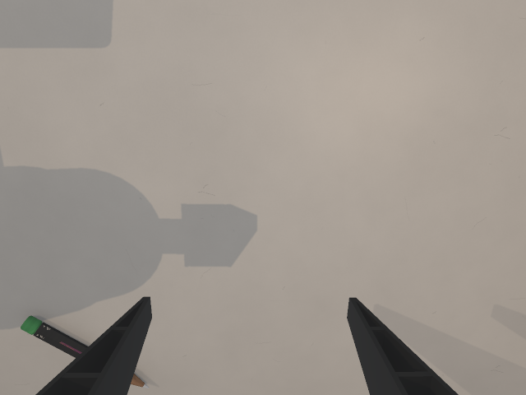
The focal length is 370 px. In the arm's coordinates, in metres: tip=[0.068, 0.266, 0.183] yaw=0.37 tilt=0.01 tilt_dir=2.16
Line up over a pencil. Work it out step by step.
Pencil: at (62, 341)
Going straight down, the gripper lands at: (251, 212)
Error right in the picture ≈ -0.133 m
Error up in the picture ≈ -0.096 m
Picture right, in the arm's axes = (cos(yaw), sin(yaw)) = (cos(0.37), sin(0.37)) = (0.932, 0.362)
Picture up, in the arm's axes = (-sin(yaw), cos(yaw)) = (-0.362, 0.932)
Move = error right × picture right + error up × picture up = -0.133 × (0.932, 0.362) + (-0.096) × (-0.362, 0.932) = (-0.089, -0.138) m
Goal = tip + move = (0.068, 0.266) + (-0.089, -0.138) = (-0.021, 0.128) m
Length of the move = √((-0.089)² + (-0.138)²) = 0.164 m
Lined up to begin with (within 0.02 m)? 0.164 ≥ 0.02, so no
